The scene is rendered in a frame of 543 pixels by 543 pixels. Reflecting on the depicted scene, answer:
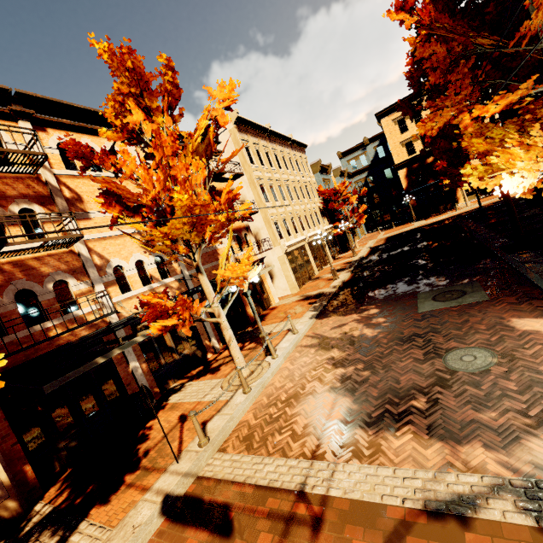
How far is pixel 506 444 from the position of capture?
4.06 metres

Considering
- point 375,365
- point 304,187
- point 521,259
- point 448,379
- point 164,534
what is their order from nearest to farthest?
point 164,534
point 448,379
point 375,365
point 521,259
point 304,187

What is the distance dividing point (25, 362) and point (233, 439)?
620cm

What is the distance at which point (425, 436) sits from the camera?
470cm

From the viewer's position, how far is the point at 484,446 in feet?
13.6

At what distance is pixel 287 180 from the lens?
25.2 metres

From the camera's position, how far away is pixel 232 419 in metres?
7.19

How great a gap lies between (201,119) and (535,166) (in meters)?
9.05

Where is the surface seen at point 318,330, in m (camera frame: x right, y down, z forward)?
(1.99, 2.49, 11.48)

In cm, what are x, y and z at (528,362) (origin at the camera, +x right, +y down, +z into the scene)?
(510, 181, 544)

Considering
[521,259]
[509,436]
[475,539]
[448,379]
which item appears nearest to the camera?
[475,539]

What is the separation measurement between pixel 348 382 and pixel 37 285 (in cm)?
966

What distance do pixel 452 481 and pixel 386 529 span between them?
115 cm

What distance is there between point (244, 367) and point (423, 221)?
1241 inches

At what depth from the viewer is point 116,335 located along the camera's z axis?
987 centimetres

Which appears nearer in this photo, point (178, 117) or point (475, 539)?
point (475, 539)

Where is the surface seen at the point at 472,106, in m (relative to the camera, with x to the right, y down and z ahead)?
(4.37, -3.60, 5.95)

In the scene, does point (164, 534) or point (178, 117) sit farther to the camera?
point (178, 117)

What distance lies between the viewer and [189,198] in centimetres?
678

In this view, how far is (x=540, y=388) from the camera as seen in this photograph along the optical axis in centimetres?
475

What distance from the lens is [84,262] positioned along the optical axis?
9.62 metres

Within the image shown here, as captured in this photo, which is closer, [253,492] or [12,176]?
[253,492]

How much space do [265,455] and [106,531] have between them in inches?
127
